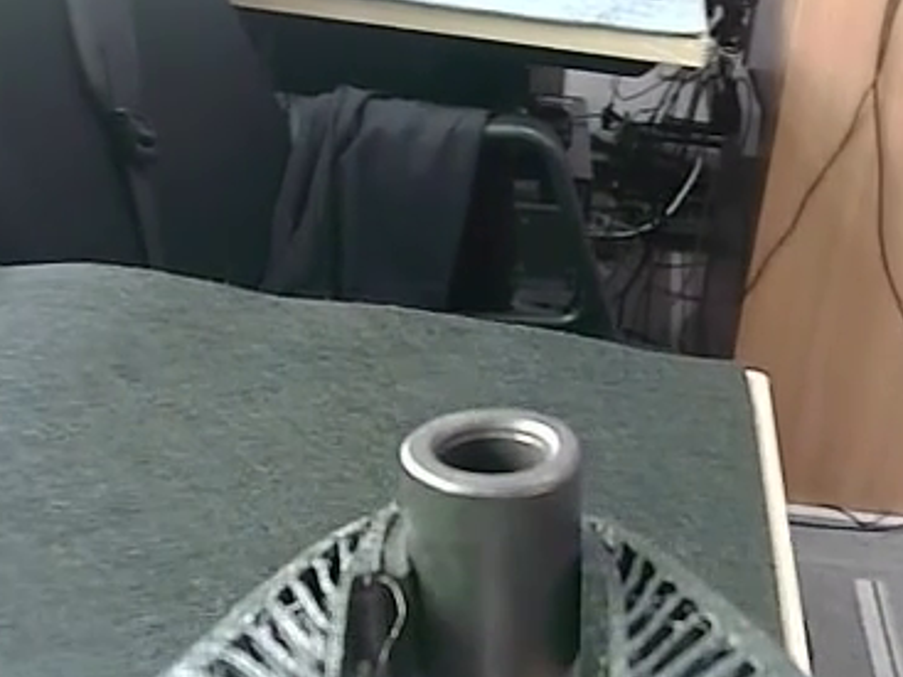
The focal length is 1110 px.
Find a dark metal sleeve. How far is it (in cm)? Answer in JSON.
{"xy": [488, 577], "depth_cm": 11.4}
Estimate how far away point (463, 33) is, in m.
0.773
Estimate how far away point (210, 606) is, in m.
0.300
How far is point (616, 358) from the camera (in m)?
0.416
